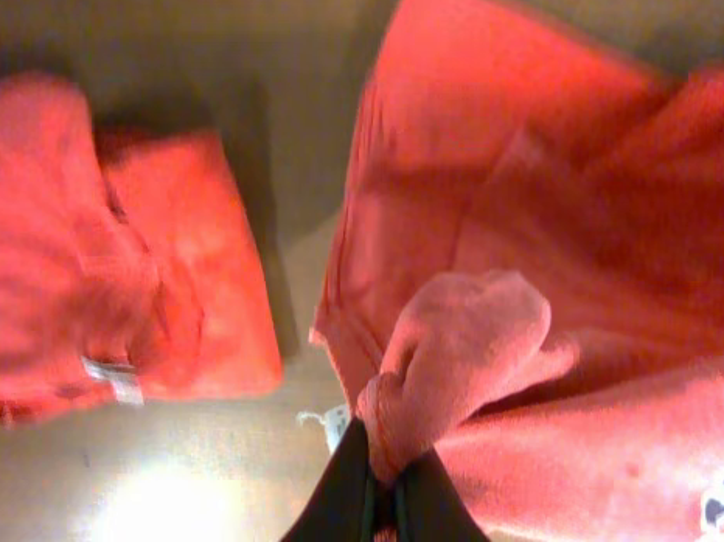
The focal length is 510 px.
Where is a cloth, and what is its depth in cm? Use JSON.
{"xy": [73, 317], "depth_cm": 32.0}
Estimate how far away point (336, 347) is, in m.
0.330
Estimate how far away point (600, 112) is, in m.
0.315
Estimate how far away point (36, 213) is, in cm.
31.2
